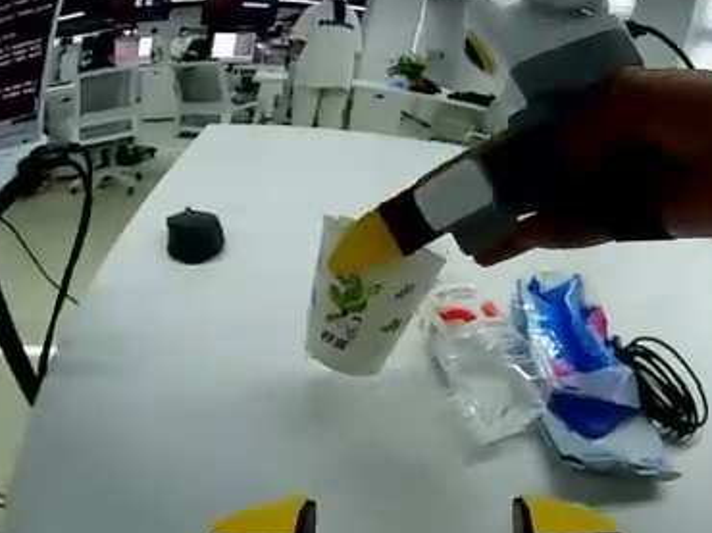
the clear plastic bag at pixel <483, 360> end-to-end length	12.2 cm
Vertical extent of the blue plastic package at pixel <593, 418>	5.2 cm
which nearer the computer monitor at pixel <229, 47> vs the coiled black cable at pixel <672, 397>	The coiled black cable
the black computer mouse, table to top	3.4 cm
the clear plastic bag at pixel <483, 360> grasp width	6.5 cm
